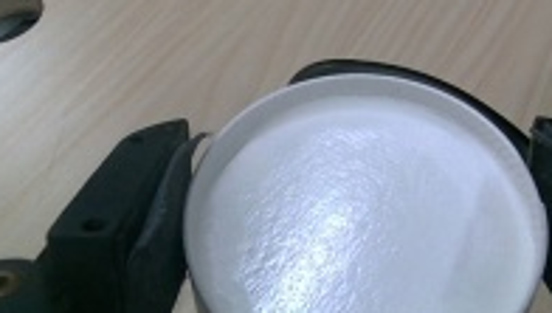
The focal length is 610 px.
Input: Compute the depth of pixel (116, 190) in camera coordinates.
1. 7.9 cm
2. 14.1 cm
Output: 1
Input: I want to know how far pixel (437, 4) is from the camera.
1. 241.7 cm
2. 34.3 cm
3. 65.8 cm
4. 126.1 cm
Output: 2
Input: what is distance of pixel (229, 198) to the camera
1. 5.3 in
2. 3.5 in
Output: 2
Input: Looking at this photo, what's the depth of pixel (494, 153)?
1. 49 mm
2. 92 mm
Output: 2
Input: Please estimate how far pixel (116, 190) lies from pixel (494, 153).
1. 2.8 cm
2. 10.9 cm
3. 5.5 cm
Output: 3
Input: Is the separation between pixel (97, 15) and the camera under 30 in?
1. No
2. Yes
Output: 2
